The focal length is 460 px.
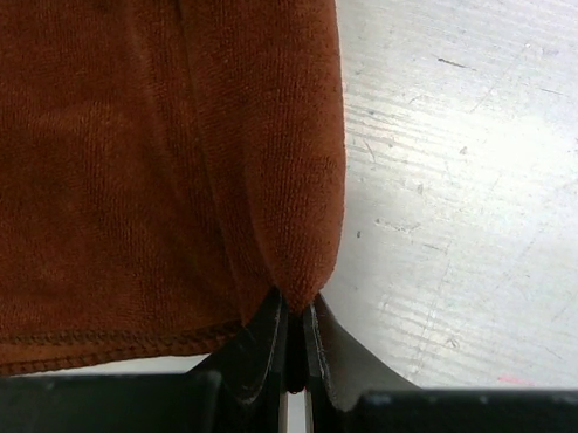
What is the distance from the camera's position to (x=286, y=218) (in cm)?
13.4

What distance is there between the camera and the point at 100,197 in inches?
6.28

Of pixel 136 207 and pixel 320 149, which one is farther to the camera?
pixel 136 207

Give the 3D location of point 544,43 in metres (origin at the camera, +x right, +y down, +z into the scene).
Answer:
(0.087, -0.059, 0.157)

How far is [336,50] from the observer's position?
0.475 feet

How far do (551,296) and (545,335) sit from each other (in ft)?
0.048

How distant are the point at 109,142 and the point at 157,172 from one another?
19 mm

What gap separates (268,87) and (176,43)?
1.48 inches

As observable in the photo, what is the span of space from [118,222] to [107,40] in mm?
60

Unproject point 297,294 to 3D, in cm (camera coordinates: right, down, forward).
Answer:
(0.3, 2.2, 13.2)

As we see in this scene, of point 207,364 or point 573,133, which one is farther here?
point 573,133

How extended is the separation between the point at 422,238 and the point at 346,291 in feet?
0.110

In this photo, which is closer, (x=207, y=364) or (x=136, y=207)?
(x=207, y=364)

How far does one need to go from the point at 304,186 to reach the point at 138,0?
0.082 m

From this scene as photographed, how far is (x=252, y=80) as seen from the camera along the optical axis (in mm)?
140

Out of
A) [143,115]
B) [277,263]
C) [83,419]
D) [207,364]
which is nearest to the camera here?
[83,419]

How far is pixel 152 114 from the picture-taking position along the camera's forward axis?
155 mm

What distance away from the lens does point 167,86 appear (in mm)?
153

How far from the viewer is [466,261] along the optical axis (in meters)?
0.164

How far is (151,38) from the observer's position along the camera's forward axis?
0.499ft

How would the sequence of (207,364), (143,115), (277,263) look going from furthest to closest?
(143,115) → (277,263) → (207,364)

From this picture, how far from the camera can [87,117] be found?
0.157 m

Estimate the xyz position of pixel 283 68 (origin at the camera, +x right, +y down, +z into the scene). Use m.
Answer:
(-0.001, -0.043, 0.137)
